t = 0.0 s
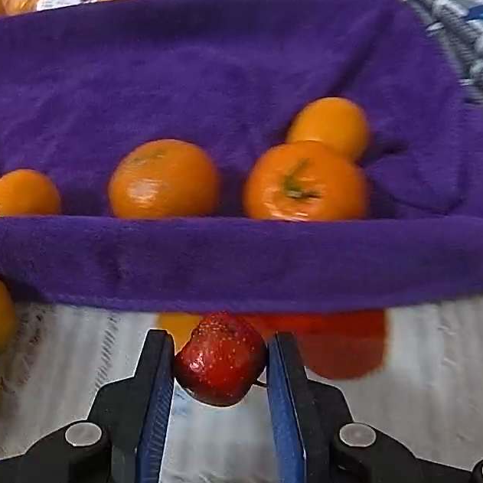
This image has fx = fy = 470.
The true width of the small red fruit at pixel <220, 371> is 2.0cm.
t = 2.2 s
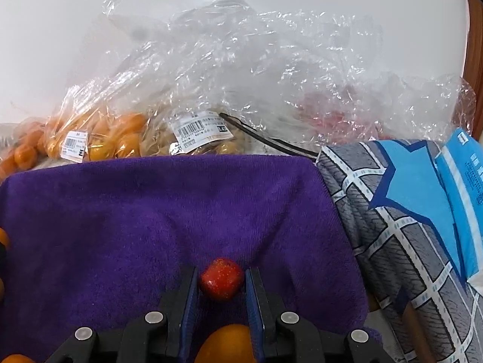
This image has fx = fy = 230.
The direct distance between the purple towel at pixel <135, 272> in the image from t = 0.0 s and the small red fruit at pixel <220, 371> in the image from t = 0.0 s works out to 5.6cm.
